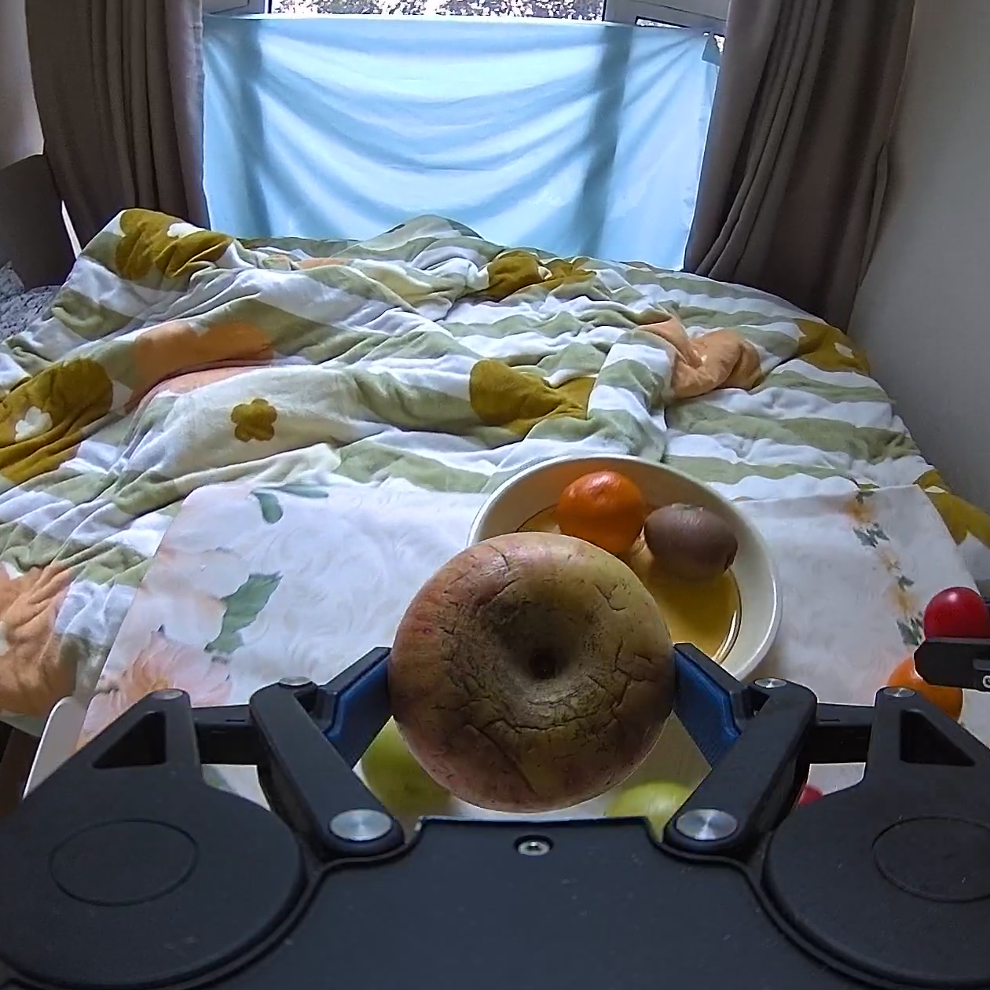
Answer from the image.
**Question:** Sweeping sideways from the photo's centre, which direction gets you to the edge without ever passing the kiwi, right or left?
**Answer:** Left

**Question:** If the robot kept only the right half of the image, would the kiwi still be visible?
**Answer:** Yes

